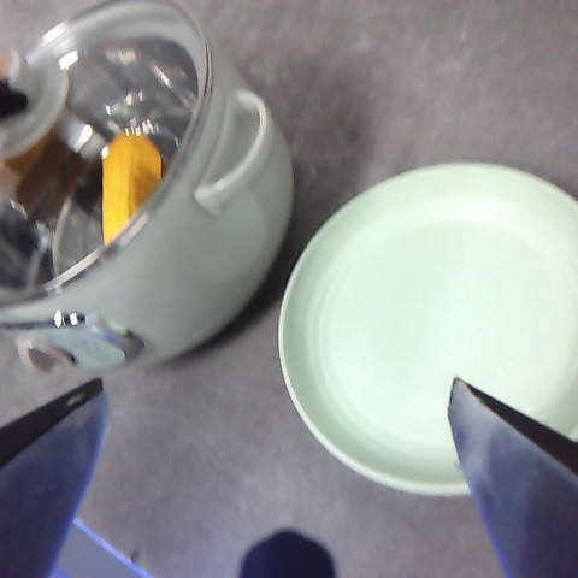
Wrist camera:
Would moving the gripper 57 cm in its pointing direction leave it still before the yellow corn at (128,181)? Reply YES or NO. NO
what sideways move puts the gripper in line with the yellow corn at (128,181), in centimeters? Leave out the unit. Positive means right. -11.1
